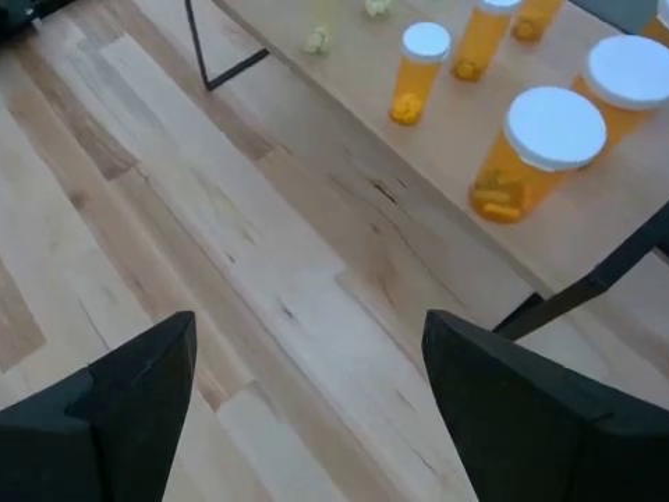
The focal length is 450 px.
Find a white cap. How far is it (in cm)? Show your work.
Location: (554, 130)
Edges: (505, 128), (605, 128)
Span in pixels = 605 - 505 = 100 px
True span ~ 4.6 cm
Depth = focal length * true span / span in pixels = 450 * 4.6 / 100 = 20.7 cm
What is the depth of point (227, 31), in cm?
56.3
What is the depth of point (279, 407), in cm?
37.6
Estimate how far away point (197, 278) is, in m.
0.429
